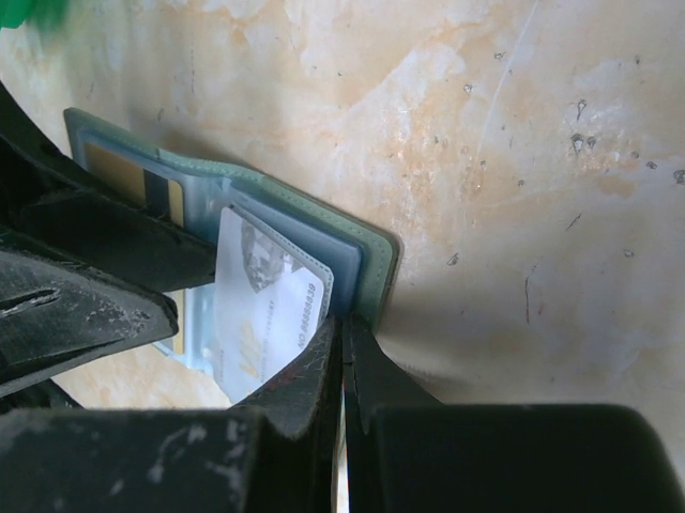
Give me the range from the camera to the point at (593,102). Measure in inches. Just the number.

3.8

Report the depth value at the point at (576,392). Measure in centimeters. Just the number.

11.2

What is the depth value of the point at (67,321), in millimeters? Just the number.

145

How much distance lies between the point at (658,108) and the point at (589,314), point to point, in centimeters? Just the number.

4.7

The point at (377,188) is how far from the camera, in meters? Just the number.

0.136

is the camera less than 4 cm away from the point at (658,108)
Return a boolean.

False

